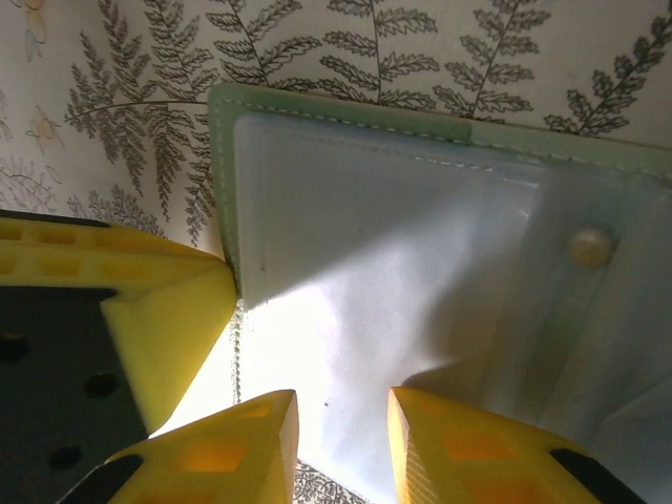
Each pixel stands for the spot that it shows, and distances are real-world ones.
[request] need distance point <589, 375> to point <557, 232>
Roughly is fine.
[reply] 3 centimeters
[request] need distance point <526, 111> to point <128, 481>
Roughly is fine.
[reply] 8 centimeters
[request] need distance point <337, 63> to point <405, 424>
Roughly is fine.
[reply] 7 centimeters
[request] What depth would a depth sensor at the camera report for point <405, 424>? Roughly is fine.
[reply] 7 centimeters
